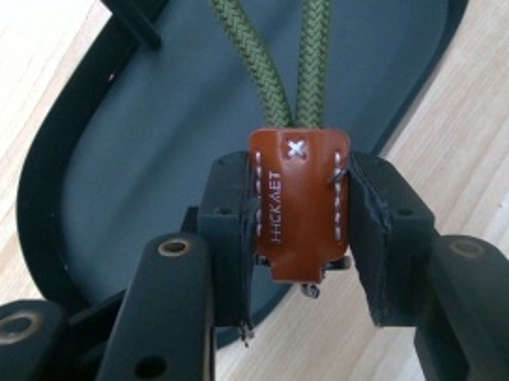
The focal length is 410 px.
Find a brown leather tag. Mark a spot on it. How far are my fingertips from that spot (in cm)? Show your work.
Where the fingertips would meet: at (291, 175), depth ≈ 10.8 cm
Brown leather tag: at (298, 155), depth ≈ 9.5 cm
Forward = object depth − fingertip depth = 9.5 − 10.8 = -1.3 cm
Right of the fingertips ≈ 0.1 cm
Down from the fingertips ≈ -0.4 cm
Straight-line distance = √(forward² + right² + down²) = √((-1.3)² + 0.1² + (-0.4)²) = 1.4 cm
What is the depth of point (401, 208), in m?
0.08
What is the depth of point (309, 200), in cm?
9.6
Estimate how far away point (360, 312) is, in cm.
22.4
